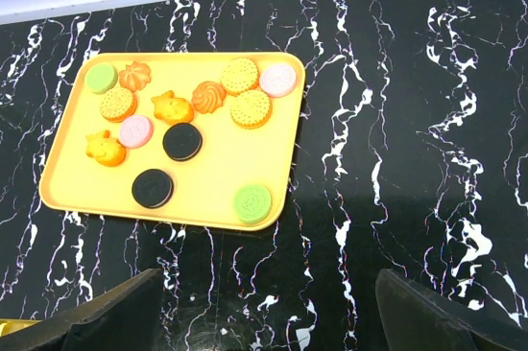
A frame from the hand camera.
The correct sideways move for the gripper to avoid the yellow tray at 237,156 is to the right.
Looking at the gripper, you'd find the black cookie at 182,142 off to the left in this shot.
